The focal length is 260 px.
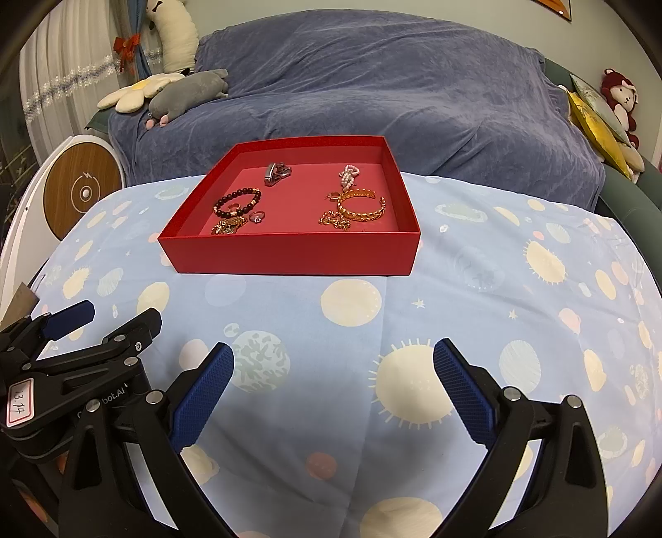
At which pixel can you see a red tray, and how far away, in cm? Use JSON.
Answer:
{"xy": [290, 257], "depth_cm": 21.4}

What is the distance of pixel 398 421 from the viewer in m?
0.143

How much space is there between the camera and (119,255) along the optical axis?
26.7 centimetres

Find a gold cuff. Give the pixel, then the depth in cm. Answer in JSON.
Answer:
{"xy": [361, 205], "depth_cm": 30.2}

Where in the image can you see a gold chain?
(335, 219)

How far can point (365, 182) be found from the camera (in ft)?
1.123

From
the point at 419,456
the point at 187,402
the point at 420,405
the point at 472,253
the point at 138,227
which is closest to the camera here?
the point at 187,402

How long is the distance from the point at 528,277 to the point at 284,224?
28.3 cm

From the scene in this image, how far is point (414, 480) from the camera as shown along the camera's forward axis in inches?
4.43

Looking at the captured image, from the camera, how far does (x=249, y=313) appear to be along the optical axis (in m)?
0.205

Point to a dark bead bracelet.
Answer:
(238, 203)

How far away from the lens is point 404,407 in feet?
0.489

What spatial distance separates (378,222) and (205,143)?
2.753 ft

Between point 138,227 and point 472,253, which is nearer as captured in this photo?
point 472,253

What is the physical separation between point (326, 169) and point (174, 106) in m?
0.987

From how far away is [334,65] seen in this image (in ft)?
2.852

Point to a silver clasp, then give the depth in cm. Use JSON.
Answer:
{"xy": [276, 173], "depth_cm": 35.1}

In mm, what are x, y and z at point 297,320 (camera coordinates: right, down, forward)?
(-27, 41, 201)

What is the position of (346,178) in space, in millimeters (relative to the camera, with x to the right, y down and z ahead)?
(20, -121, 325)

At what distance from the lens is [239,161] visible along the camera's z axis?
38.0cm

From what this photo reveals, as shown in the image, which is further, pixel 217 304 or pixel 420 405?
pixel 217 304

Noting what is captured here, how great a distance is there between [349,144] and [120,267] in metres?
0.378

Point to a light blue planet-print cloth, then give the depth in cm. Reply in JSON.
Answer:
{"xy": [497, 290], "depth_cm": 20.6}
